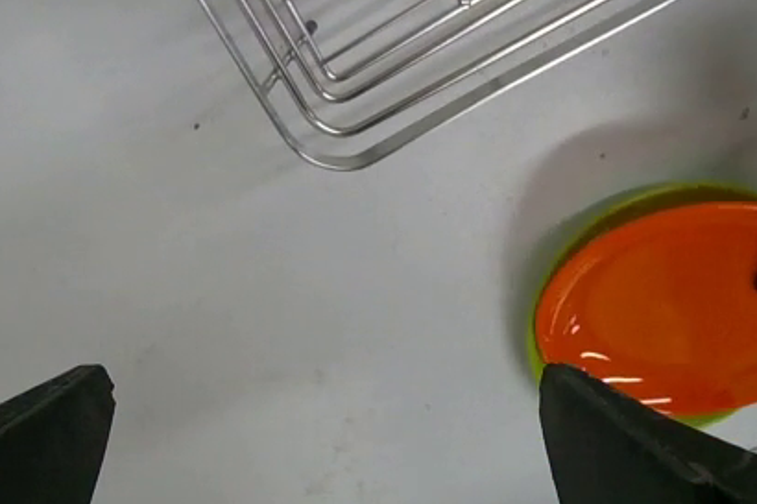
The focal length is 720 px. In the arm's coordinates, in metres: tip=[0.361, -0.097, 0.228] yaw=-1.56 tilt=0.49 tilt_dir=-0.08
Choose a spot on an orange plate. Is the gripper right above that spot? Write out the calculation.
Orange plate: at (658, 309)
Where the gripper would land: (315, 161)
Gap right in the image ≈ 0.174 m
Gap up in the image ≈ -0.077 m
Image right, in the arm's axes = (cos(yaw), sin(yaw)) = (cos(-1.56), sin(-1.56)) = (0.011, -1.000)
Image up, in the arm's axes = (-sin(yaw), cos(yaw)) = (1.000, 0.011)
Move = gap right * image right + gap up * image up = 0.174 * (0.011, -1.000) + (-0.077) * (1.000, 0.011) = (-0.075, -0.175) m
Target = tip + move = (0.361, -0.097) + (-0.075, -0.175) = (0.286, -0.272) m
Length of the move = sqrt((-0.075)^2 + (-0.175)^2) = 0.190 m
Lined up (within 0.02 m)? 0.190 >= 0.02, so no
